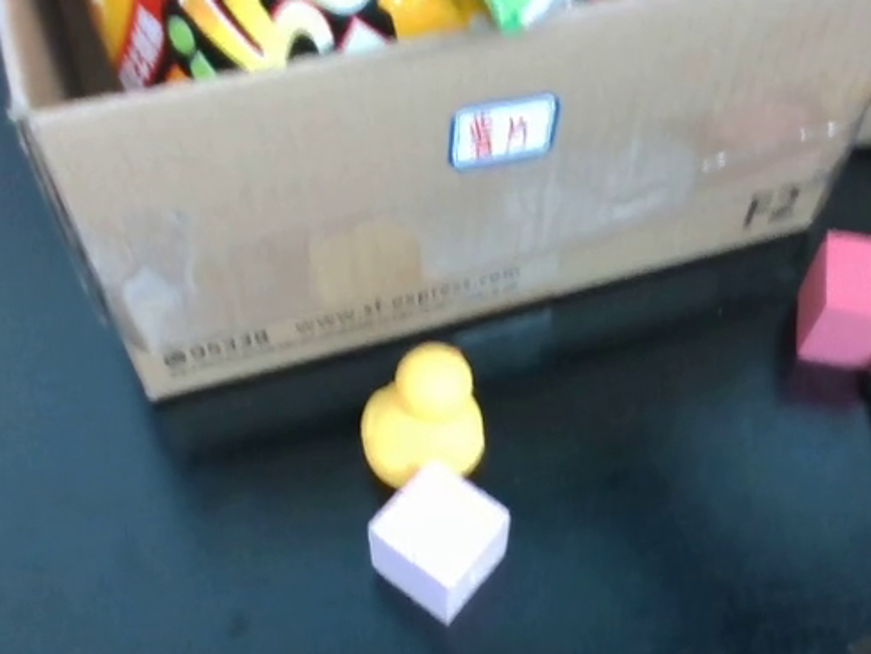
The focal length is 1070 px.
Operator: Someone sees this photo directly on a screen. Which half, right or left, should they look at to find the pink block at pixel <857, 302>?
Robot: right
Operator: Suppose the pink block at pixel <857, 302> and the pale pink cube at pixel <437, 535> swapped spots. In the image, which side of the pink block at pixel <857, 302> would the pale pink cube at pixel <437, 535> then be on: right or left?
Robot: right
